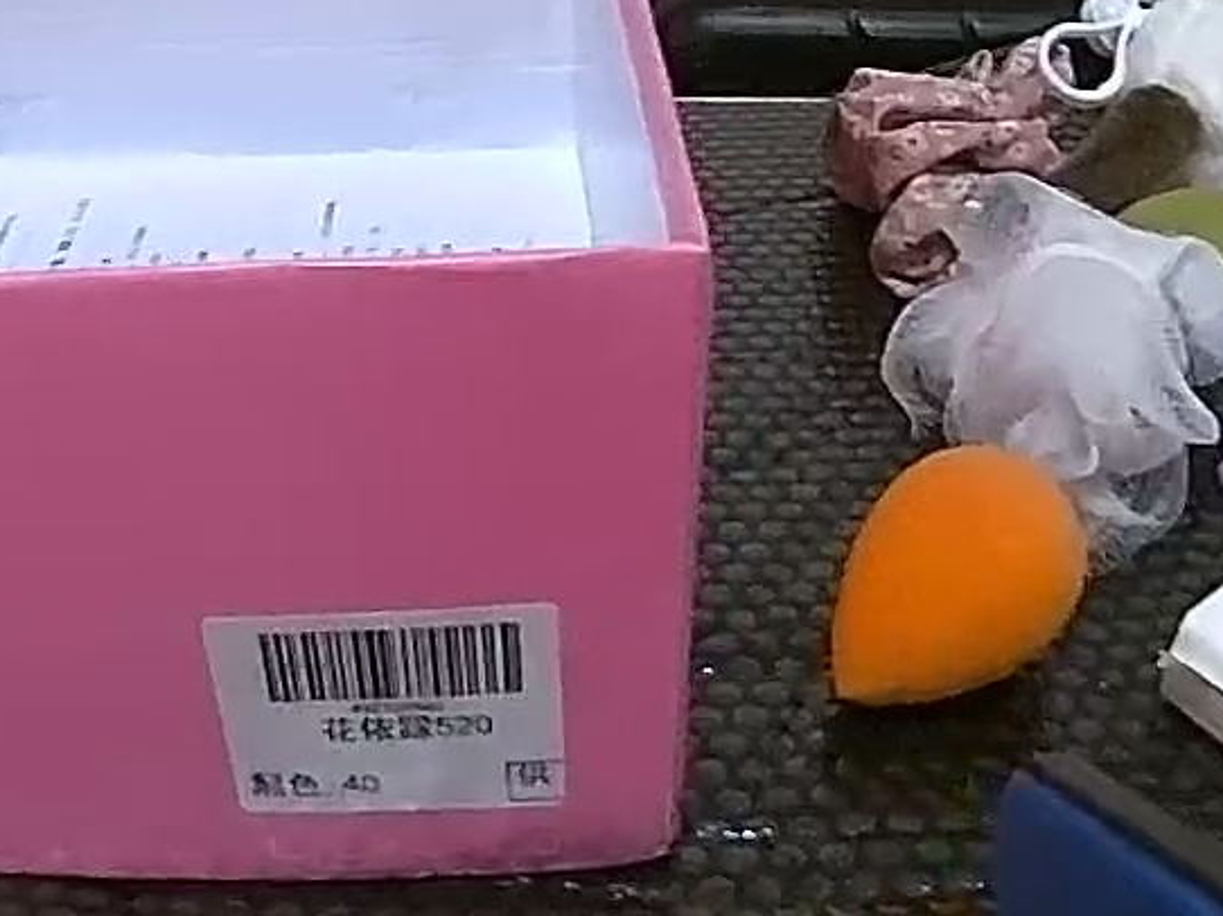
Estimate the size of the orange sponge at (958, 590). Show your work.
True size ≈ 4.3 cm
Edge pixels: (958, 447), (958, 693)
Apparent size = 693 - 447 = 246 px
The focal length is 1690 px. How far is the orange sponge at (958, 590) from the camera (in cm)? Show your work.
Distance = focal length × true size / apparent size = 1690 × 4.3 / 246 = 29.5 cm
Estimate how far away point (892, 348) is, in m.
0.361
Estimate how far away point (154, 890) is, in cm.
26.0
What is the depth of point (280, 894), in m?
0.258
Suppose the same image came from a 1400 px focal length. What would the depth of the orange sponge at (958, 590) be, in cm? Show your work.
Distance = focal length × true size / apparent size = 1400 × 4.3 / 246 = 24.5 cm
